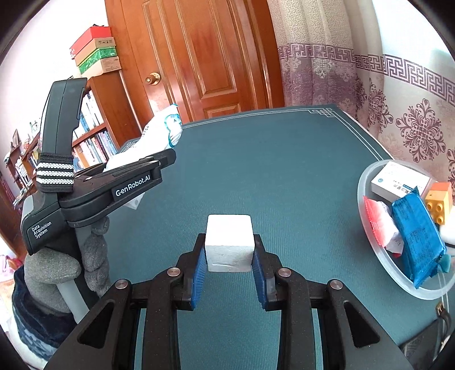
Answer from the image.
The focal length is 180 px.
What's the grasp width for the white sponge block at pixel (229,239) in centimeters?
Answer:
About 2.9cm.
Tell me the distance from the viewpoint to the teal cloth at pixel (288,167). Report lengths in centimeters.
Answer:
About 28.4cm.
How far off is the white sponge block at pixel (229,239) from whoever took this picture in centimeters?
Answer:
About 10.1cm.
